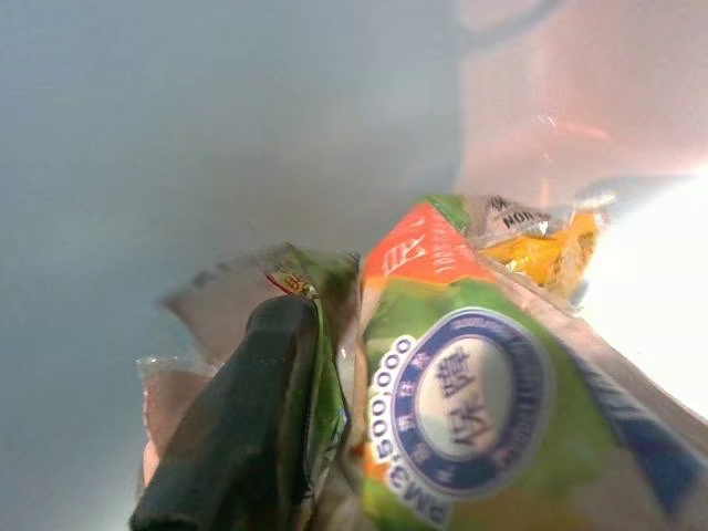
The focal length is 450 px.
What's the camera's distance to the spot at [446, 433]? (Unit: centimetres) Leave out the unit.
6
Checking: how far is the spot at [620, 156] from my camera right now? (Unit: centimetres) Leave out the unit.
21
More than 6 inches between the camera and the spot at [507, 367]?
nope
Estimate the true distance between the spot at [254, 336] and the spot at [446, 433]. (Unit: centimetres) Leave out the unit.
3
